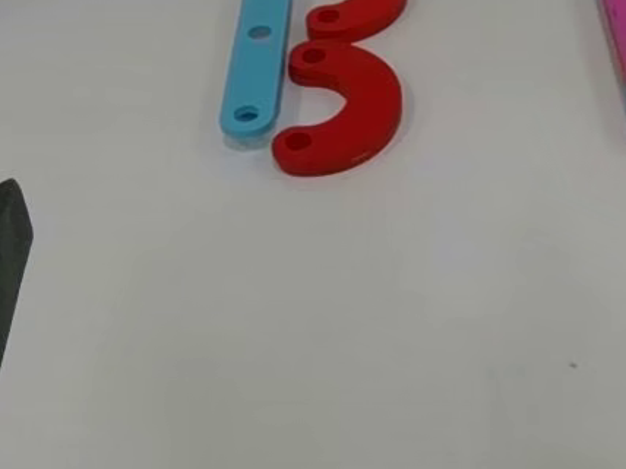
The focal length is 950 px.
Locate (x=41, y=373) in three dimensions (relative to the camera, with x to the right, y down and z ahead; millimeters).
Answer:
(-81, 41, 282)

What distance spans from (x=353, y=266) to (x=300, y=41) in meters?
0.125

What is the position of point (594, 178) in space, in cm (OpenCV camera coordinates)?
(9.3, -1.8, 31.1)

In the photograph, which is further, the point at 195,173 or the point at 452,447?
the point at 195,173

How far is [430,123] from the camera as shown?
341mm

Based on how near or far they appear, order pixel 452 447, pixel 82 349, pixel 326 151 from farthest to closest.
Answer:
pixel 326 151 > pixel 82 349 > pixel 452 447

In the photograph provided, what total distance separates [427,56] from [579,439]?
0.175 meters

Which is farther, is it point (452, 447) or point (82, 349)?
point (82, 349)

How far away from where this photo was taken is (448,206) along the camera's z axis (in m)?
0.310

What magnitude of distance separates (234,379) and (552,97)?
15.9cm

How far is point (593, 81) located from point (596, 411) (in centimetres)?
14.3

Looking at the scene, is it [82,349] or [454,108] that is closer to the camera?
[82,349]

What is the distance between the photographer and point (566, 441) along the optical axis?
0.246 m

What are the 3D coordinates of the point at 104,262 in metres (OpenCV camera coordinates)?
(-0.068, 0.009, 0.311)

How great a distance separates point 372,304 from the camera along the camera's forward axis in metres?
0.285

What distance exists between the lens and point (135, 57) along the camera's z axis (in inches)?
15.36

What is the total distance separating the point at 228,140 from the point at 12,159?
0.082m

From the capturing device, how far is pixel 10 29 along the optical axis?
415 millimetres

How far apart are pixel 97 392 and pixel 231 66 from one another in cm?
14.1

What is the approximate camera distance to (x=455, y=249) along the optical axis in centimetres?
29.8

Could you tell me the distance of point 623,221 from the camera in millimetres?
297

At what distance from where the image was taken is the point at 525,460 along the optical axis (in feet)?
0.799

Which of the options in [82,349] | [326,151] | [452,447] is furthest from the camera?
[326,151]
